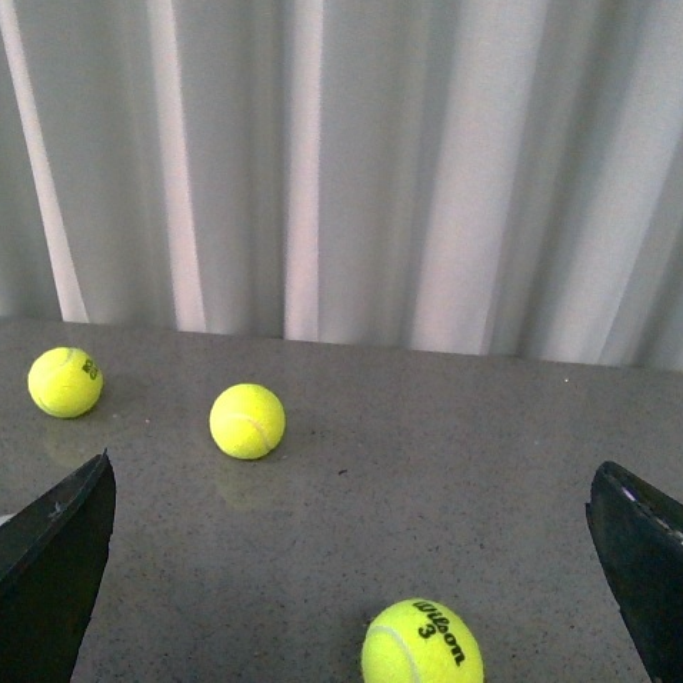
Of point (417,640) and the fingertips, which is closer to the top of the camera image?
The fingertips are closer to the top edge than point (417,640).
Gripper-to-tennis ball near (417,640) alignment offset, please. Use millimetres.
The in-plane displacement between the gripper axis and the tennis ball near (417,640) amounts to 57 millimetres right and 220 millimetres down.
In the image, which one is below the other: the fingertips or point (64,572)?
Point (64,572) appears below the fingertips in the image.
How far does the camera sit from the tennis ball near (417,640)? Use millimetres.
The tennis ball near (417,640) appears at a camera distance of 304 millimetres.
